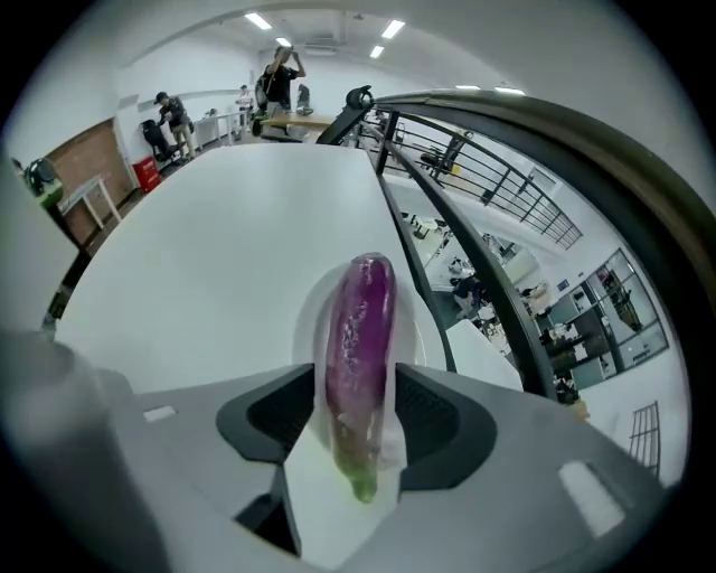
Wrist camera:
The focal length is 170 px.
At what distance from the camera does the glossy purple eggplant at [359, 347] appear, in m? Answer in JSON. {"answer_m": 0.098}
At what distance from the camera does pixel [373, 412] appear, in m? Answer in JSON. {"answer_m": 0.093}
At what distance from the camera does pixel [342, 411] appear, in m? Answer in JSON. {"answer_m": 0.092}
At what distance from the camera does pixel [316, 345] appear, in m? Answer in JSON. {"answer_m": 0.140}
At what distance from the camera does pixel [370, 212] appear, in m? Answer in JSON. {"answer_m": 0.283}
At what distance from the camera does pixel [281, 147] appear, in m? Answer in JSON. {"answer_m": 0.425}
